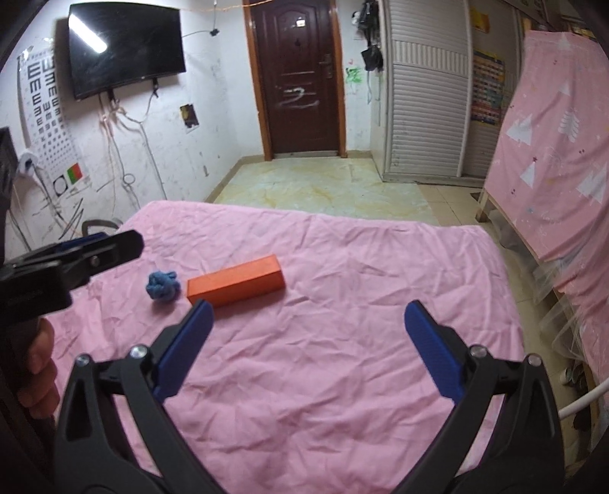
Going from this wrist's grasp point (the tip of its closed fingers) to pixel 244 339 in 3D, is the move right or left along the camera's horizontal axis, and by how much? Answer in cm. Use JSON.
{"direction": "left", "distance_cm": 5.3}

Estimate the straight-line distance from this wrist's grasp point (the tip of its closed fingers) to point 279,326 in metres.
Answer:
0.068

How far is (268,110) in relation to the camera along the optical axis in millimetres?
2164

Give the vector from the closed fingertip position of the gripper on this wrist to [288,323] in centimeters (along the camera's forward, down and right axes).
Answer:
(5.4, 3.2, -1.7)

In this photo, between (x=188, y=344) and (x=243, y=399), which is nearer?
(x=188, y=344)

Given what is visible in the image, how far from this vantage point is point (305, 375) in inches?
5.78

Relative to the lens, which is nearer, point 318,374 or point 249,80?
point 318,374

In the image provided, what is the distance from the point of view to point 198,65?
1378 mm

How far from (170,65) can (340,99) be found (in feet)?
5.217

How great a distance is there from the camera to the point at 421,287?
0.192m

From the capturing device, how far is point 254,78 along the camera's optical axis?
189.5 cm

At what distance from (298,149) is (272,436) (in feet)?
8.514

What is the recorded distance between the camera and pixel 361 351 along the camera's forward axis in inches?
6.23

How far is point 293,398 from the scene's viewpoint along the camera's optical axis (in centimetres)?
13.2

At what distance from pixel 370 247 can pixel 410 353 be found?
120mm

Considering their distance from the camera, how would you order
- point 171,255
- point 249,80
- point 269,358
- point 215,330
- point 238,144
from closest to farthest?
point 269,358 → point 215,330 → point 171,255 → point 249,80 → point 238,144

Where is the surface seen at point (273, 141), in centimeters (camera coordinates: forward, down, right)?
(240.6, -107.3, -38.1)

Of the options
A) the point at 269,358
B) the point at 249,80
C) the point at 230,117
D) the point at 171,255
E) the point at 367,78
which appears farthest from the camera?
the point at 230,117

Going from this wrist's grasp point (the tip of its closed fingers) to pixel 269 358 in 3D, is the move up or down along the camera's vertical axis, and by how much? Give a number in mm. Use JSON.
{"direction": "down", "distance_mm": 54}

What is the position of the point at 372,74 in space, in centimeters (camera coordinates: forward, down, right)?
(160.9, -142.8, 55.0)

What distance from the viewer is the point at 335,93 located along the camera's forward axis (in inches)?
78.64

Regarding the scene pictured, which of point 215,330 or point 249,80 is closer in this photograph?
point 215,330

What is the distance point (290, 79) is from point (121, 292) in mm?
2404

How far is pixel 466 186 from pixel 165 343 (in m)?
2.380

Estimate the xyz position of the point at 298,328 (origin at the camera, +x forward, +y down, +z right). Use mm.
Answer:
(180, 72, -8)

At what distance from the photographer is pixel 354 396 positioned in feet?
0.426

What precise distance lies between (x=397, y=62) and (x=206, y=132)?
1.629 m
